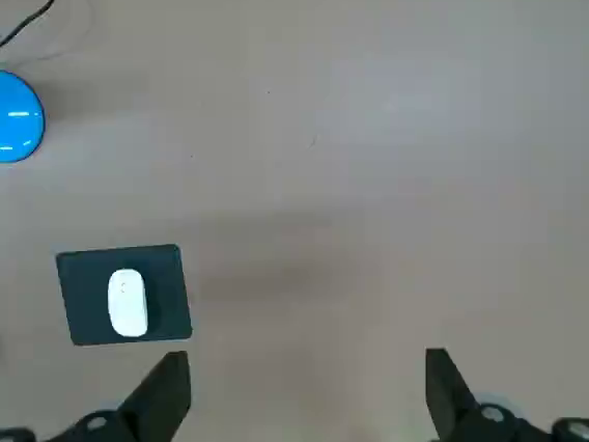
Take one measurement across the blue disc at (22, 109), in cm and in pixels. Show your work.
Actual size ≈ 11.8 cm
Edge pixels: (22, 80), (22, 159)
Apparent size = 159 - 80 = 79 px
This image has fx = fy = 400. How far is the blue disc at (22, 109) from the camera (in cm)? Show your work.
Depth = focal length × actual size / apparent size = 400 × 11.8 / 79 = 59.7 cm
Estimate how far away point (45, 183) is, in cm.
63.4
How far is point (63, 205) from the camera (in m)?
0.64
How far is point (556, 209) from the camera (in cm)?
62.0
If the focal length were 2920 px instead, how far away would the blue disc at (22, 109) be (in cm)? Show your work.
Depth = focal length × actual size / apparent size = 2920 × 11.8 / 79 = 436.2 cm
